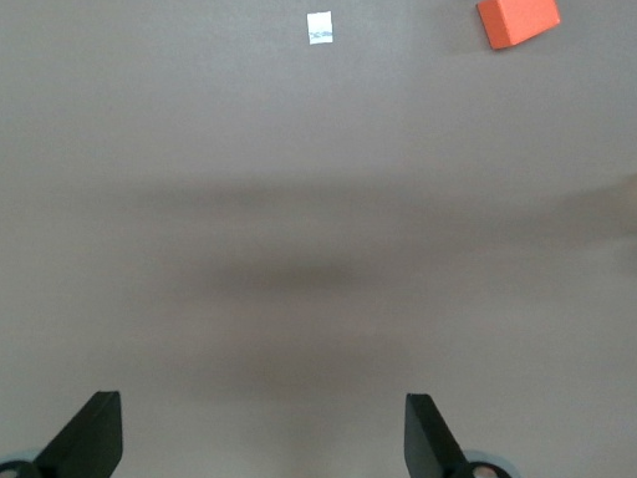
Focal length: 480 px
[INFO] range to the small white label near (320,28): 48cm
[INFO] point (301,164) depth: 53cm
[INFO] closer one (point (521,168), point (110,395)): point (110,395)
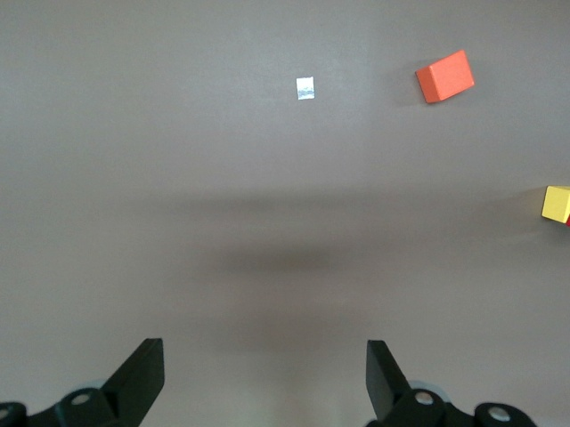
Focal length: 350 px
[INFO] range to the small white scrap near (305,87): 50cm
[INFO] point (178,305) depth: 59cm
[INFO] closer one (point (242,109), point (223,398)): point (242,109)
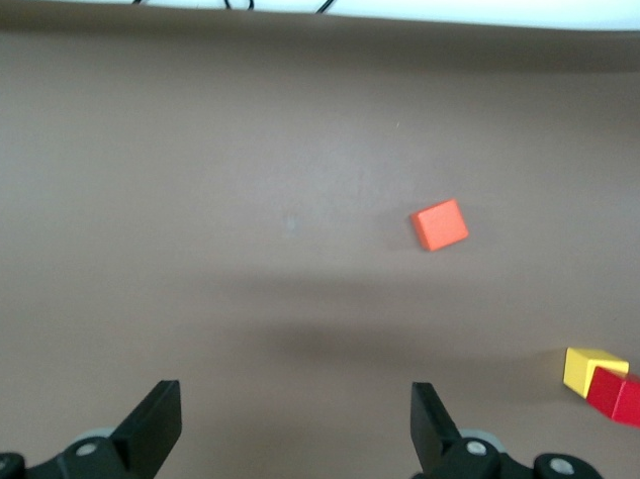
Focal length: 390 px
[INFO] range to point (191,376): 55cm
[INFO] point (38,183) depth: 54cm
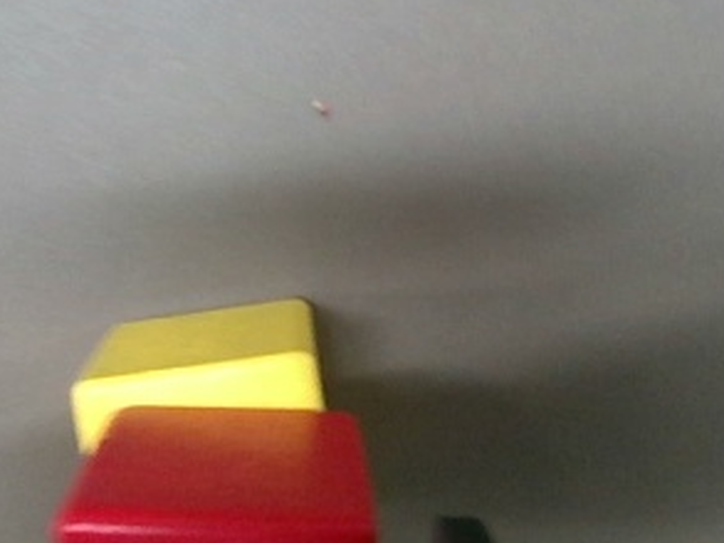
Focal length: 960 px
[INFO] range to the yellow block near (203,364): 20cm
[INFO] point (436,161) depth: 24cm
